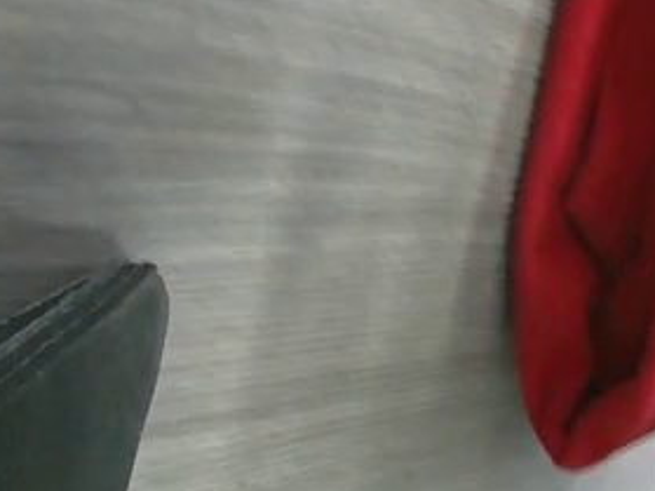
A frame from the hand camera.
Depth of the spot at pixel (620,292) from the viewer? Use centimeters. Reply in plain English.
Around 24.4 centimeters.
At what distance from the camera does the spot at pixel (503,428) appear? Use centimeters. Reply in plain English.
Roughly 26.5 centimeters.
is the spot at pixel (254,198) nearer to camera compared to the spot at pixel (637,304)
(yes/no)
yes
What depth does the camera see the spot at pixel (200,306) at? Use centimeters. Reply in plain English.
Close to 17.1 centimeters.
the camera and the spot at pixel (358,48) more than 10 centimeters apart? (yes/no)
yes
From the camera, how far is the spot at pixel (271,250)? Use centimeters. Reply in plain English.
Looks like 17.9 centimeters.
